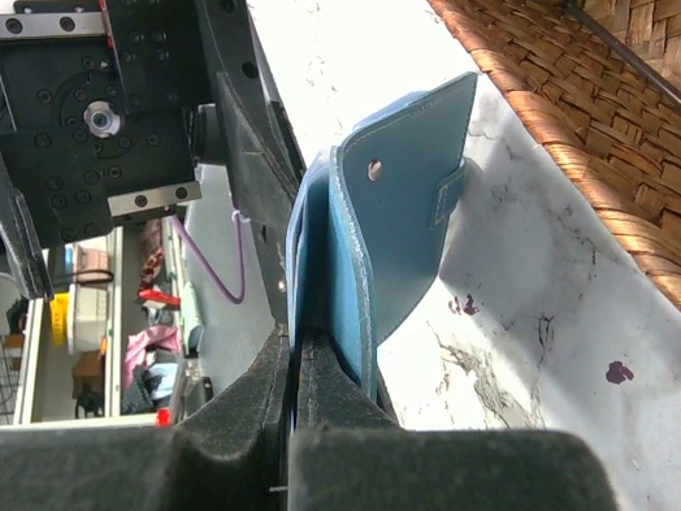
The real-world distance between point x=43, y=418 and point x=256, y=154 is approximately 227 cm.
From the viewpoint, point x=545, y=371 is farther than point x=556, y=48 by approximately 5 cm.
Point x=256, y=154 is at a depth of 21 cm.
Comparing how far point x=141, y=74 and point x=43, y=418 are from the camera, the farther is point x=43, y=418.
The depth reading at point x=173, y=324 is 237 cm.
